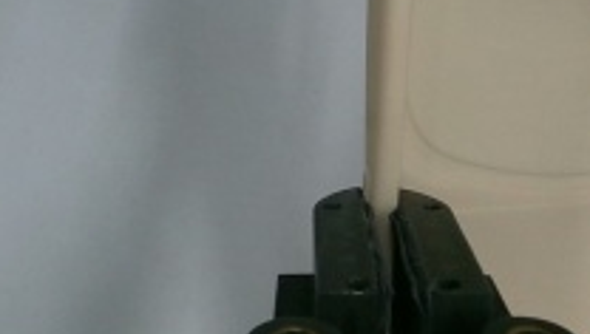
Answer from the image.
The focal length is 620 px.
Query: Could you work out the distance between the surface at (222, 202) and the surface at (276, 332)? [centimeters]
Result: 9.9 cm
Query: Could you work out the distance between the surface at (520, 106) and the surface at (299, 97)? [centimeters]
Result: 8.2 cm
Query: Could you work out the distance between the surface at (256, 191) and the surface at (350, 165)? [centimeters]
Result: 3.2 cm
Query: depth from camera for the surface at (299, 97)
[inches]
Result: 7.4 in
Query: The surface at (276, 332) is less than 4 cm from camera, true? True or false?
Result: false
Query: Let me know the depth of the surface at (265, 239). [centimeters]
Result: 16.9 cm
